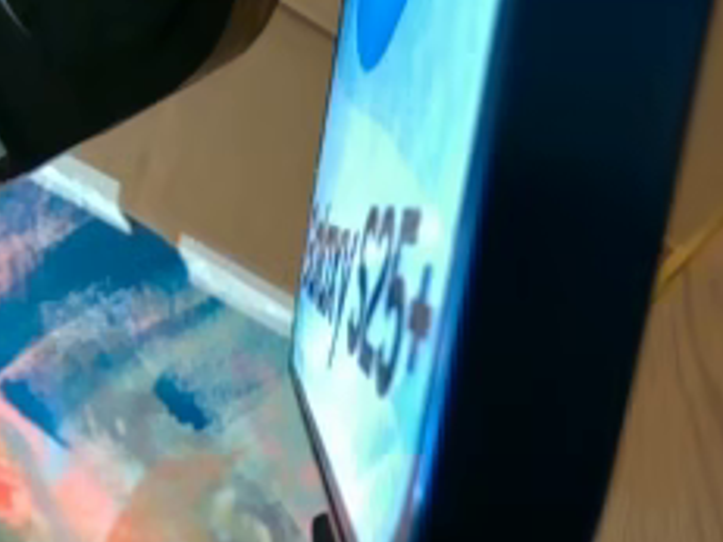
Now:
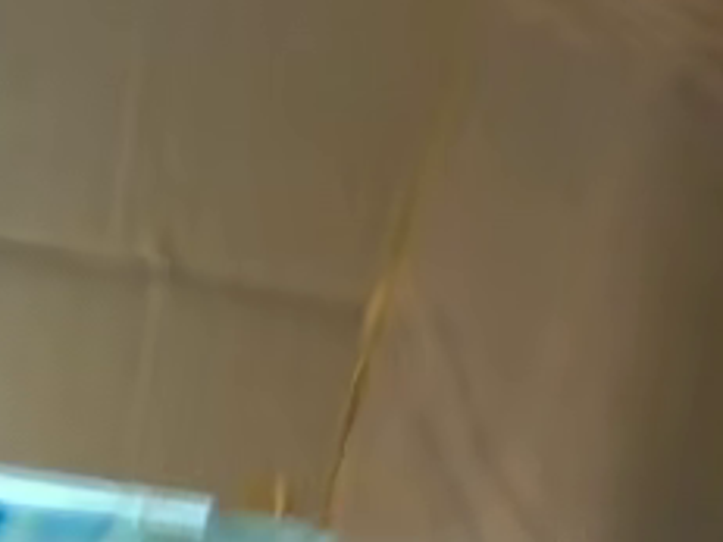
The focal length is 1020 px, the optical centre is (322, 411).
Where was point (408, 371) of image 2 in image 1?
[709, 334]
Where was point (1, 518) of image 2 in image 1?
[212, 313]
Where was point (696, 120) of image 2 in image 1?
out of view
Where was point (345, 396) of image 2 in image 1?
hidden
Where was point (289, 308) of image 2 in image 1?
hidden
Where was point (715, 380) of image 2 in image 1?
out of view
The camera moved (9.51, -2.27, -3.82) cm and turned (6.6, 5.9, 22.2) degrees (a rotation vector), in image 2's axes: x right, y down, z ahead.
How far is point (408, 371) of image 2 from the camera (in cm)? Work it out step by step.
Same point in image 1: (709, 334)
Lens distortion: small
Without the rotation = (709, 334) rotated by (-6.6, -5.9, -22.2) degrees = (559, 334)
Shift in x = 559 - 408 = 151 px
Pixels from centre = 559 - 322 = 237 px
Depth = (focal length * move right - pixels from centre * move ahead) / shift = (1020 * 9.51 - 237 * (-3.82)) / 151 = (9700.2 - (-905.34)) / 151 = 10605.54 / 151 = 70.2 cm
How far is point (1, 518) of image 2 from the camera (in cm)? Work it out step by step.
Same point in image 1: (212, 313)
Lens distortion: small
Without the rotation = (212, 313) rotated by (-6.6, -5.9, -22.2) degrees = (100, 497)
Shift in x = 100 - 1 = 99 px
Pixels from centre = 100 - 322 = -222 px
Depth = (focal length * move right - pixels from centre * move ahead) / shift = (1020 * 9.51 - (-222) * (-3.82)) / 99 = (9700.2 - 848.04) / 99 = 8852.16 / 99 = 89.4 cm
